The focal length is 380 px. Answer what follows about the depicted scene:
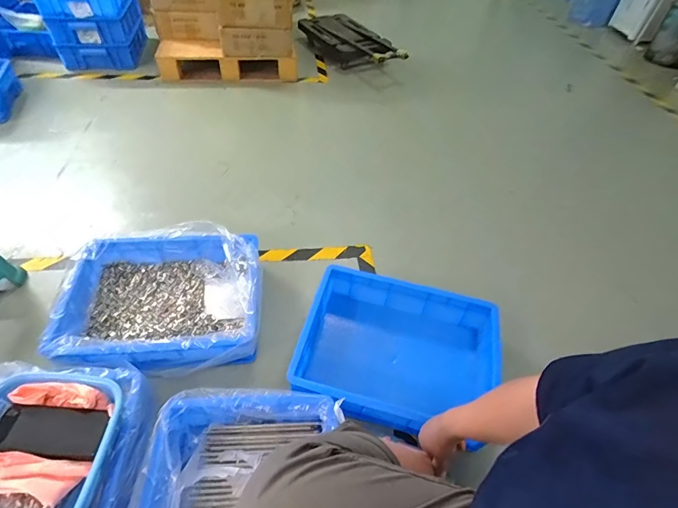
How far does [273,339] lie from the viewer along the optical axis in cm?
94.1

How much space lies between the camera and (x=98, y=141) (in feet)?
4.348

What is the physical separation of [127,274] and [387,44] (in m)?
1.524

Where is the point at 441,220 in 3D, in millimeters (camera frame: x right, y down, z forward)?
(450, -147, 1663)

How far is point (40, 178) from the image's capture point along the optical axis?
1.198 m

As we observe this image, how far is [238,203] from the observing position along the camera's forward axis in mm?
1323

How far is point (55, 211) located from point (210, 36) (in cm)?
111.0

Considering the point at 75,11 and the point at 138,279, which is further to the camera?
the point at 75,11

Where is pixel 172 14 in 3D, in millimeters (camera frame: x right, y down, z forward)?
(-744, -1069, 1685)

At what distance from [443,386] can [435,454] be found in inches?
10.54

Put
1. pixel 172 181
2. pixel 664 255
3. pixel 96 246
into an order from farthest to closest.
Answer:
pixel 664 255 → pixel 172 181 → pixel 96 246

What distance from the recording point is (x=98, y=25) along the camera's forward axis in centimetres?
159.8

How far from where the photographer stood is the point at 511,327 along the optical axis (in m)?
1.491

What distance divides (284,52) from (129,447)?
161.3 cm

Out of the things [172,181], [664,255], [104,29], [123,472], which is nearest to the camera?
[123,472]

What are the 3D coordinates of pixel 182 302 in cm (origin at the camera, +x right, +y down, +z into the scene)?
(-37.1, 11.5, 89.8)

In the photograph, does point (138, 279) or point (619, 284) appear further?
point (619, 284)

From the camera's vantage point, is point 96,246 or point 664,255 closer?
point 96,246

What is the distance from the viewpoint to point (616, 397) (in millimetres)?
230

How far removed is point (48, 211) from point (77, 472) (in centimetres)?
87.2

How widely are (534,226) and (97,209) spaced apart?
1.580 meters

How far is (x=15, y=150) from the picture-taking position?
1.298 metres

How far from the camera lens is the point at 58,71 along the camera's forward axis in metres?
1.674
